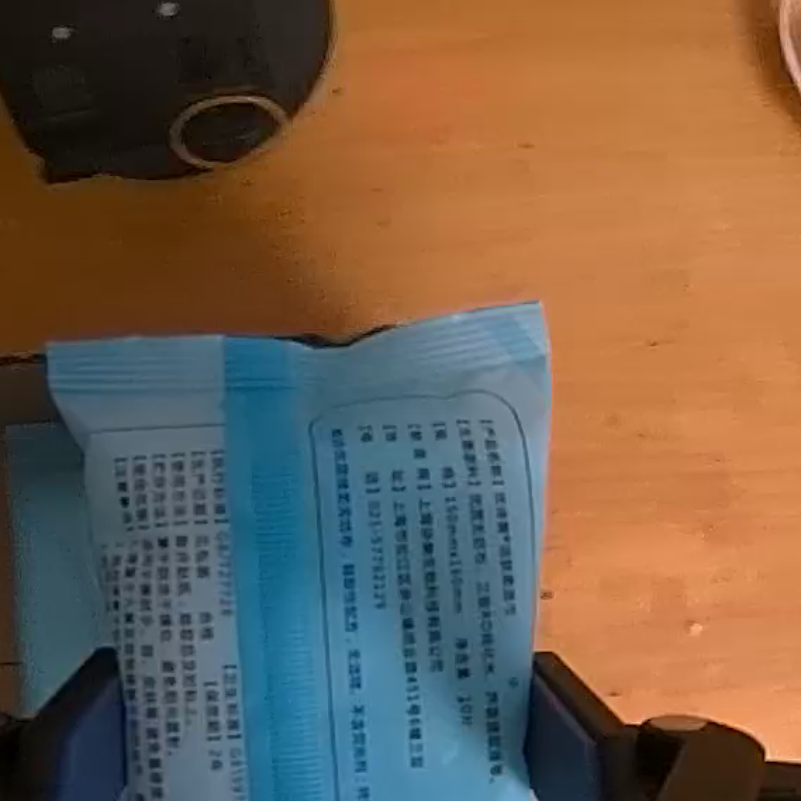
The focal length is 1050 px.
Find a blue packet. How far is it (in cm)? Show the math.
Pixel: (314, 530)
Endpoints: (125, 681), (531, 646)
Size in the image = √((531 − 125)² + (681 − 646)²) = 408 px
Physical size ≈ 5.1 cm
Depth = focal length × physical size ÷ size in the image = 1050 × 5.1 ÷ 408 = 13.1 cm
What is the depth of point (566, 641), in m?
0.25
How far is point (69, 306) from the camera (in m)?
0.28
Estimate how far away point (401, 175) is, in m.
0.28
